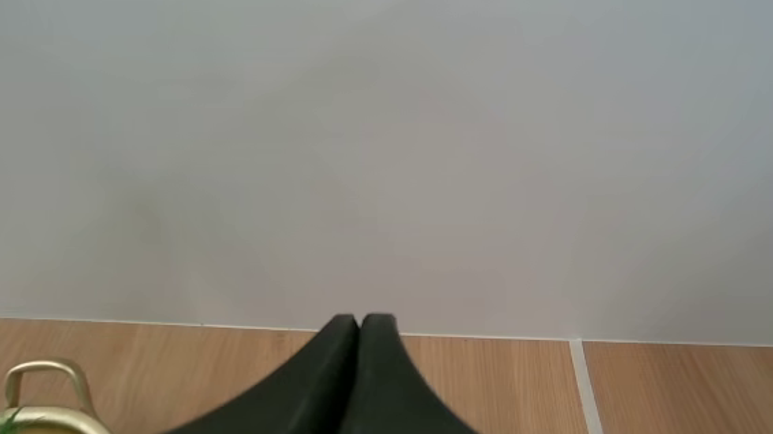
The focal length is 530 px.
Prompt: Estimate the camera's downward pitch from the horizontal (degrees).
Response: 42°.

